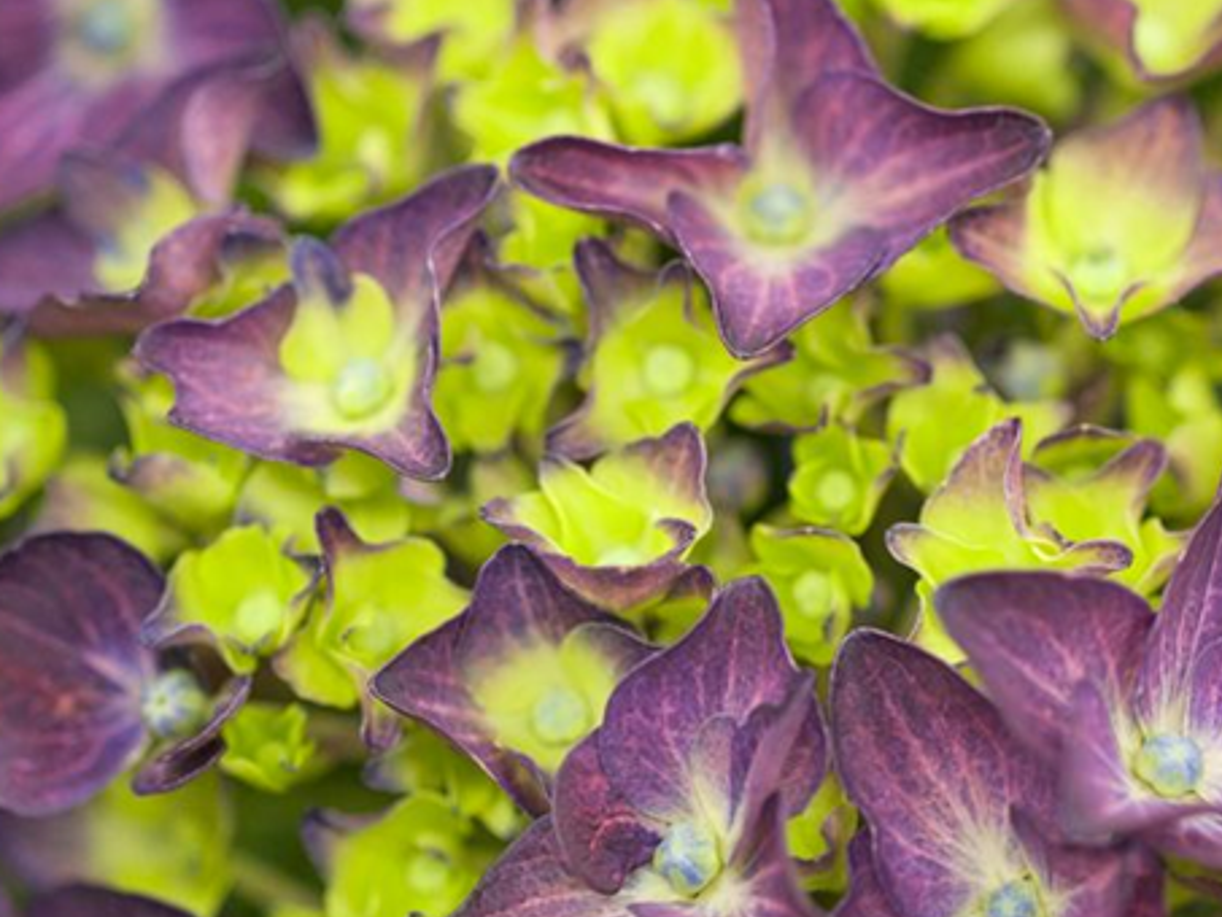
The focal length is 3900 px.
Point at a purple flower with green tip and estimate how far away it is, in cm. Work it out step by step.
Pixel: (794, 160)
Edges: (524, 187), (1031, 117)
Size in the image = √((1031 - 524)² + (187 - 117)²) = 512 px
Physical size ≈ 3.5 cm
Distance = focal length × physical size / size in the image = 3900 × 3.5 / 512 = 26.7 cm
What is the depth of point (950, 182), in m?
0.260
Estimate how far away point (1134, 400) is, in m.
0.272
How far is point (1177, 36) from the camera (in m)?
0.289
